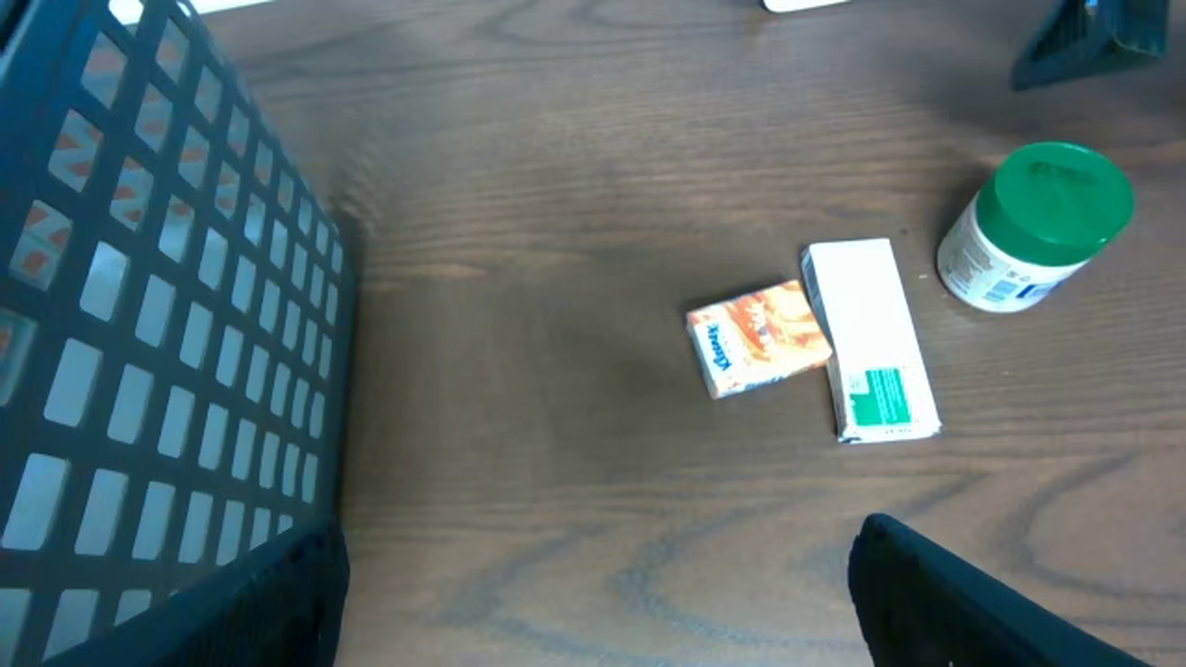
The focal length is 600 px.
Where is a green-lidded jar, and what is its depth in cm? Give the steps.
Pixel: (1047, 212)
Edge pixels: (988, 182), (1074, 269)
Size in the image = sqrt((1074 - 988)**2 + (269 - 182)**2) = 122 px
Physical size ~ 6.3 cm
Depth = focal length * physical size / size in the image = 600 * 6.3 / 122 = 31.0 cm
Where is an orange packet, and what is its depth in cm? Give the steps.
Pixel: (755, 332)
Edge pixels: (701, 357), (814, 319)
Size in the image = sqrt((814 - 701)**2 + (357 - 319)**2) = 119 px
Physical size ~ 7.2 cm
Depth = focal length * physical size / size in the image = 600 * 7.2 / 119 = 36.3 cm
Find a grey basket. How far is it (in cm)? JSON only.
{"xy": [178, 275], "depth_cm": 23.8}
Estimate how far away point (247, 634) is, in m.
0.070
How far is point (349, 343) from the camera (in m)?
0.420
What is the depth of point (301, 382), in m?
0.337
